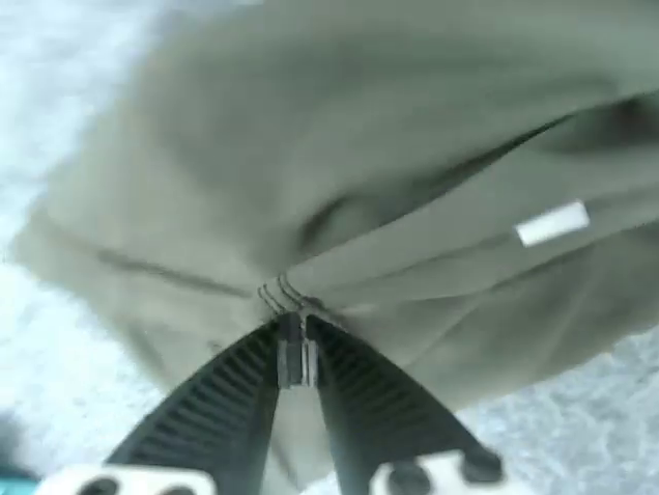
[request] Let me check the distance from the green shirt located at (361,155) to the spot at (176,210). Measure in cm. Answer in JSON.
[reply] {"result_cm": 6.0}
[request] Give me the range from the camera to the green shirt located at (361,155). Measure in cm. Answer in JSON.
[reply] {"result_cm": 13.9}
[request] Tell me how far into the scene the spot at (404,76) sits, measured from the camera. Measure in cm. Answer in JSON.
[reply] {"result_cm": 13.3}
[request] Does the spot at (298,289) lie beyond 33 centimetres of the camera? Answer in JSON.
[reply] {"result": false}
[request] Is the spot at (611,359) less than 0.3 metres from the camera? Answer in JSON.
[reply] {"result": true}
